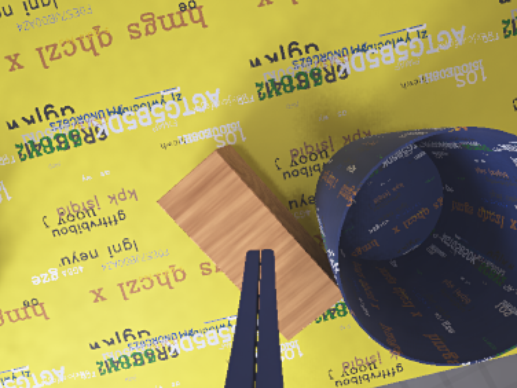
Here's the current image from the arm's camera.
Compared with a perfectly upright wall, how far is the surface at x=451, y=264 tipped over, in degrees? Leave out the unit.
3
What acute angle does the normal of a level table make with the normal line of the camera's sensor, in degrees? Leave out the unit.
12
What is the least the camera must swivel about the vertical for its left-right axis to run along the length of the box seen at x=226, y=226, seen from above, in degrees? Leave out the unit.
49
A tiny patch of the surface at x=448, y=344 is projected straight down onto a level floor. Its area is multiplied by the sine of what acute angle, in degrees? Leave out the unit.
1
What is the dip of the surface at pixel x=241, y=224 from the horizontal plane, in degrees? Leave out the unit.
0
